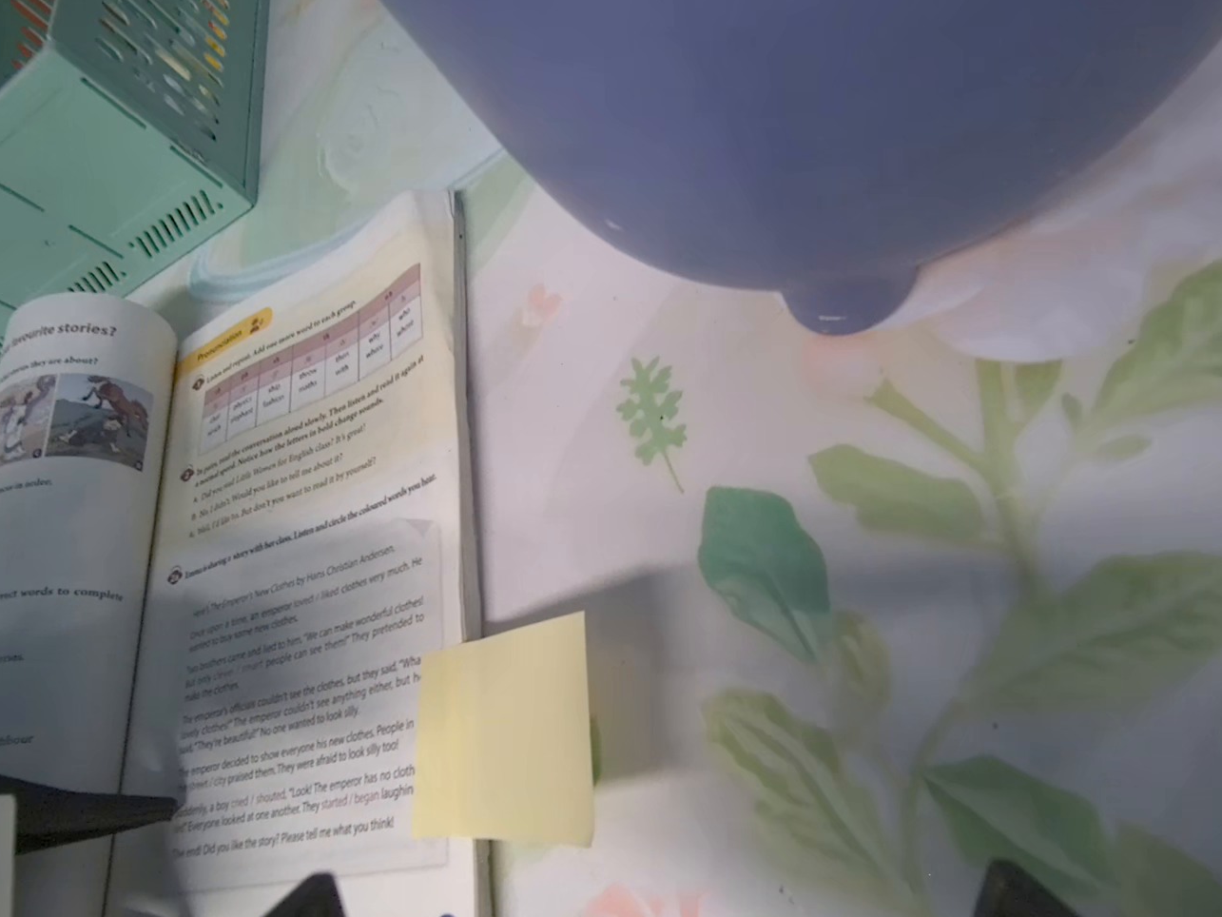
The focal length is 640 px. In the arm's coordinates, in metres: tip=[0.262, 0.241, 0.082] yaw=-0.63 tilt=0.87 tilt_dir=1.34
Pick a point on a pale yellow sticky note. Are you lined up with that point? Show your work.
Pale yellow sticky note: at (504, 690)
Where the gripper would land if lowered vertically: (764, 832)
Error right in the image ≈ -0.065 m
Error up in the image ≈ 0.032 m
Image right, in the arm's axes = (cos(yaw), sin(yaw)) = (cos(-0.63), sin(-0.63)) = (0.808, -0.589)
Image up, in the arm's axes = (-sin(yaw), cos(yaw)) = (0.589, 0.808)
Move = error right * image right + error up * image up = -0.065 * (0.808, -0.589) + 0.032 * (0.589, 0.808) = (-0.034, 0.064) m
Target = tip + move = (0.262, 0.241) + (-0.034, 0.064) = (0.228, 0.305) m
Length of the move = sqrt((-0.034)^2 + 0.064^2) = 0.072 m
Lined up (within 0.02 m)? 0.072 >= 0.02, so no
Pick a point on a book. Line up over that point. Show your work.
Book: at (212, 559)
Where the gripper would land if lowered vertically: (764, 832)
Error right in the image ≈ -0.231 m
Error up in the image ≈ 0.088 m
Image right, in the arm's axes = (cos(yaw), sin(yaw)) = (cos(-0.63), sin(-0.63)) = (0.808, -0.589)
Image up, in the arm's axes = (-sin(yaw), cos(yaw)) = (0.589, 0.808)
Move = error right * image right + error up * image up = -0.231 * (0.808, -0.589) + 0.088 * (0.589, 0.808) = (-0.135, 0.207) m
Target = tip + move = (0.262, 0.241) + (-0.135, 0.207) = (0.127, 0.448) m
Length of the move = sqrt((-0.135)^2 + 0.207^2) = 0.247 m
Already lined up (within 0.02 m)? 0.247 >= 0.02, so no
